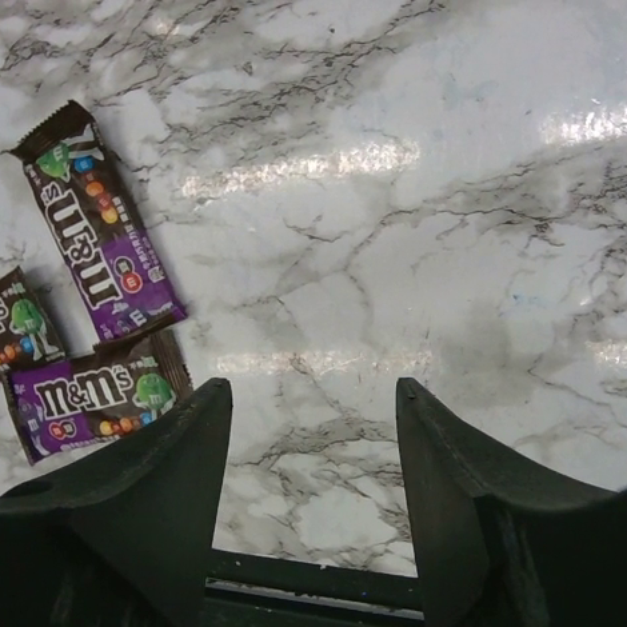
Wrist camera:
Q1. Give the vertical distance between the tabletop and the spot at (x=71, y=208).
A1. 0.8 inches

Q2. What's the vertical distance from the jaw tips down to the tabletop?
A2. 4.7 inches

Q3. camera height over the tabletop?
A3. 9.9 inches

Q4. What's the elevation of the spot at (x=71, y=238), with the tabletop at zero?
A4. 0.7 inches

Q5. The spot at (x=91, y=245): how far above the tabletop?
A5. 0.7 inches

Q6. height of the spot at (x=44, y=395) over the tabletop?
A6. 0.6 inches

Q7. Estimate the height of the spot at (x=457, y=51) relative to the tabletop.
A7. 0.0 inches

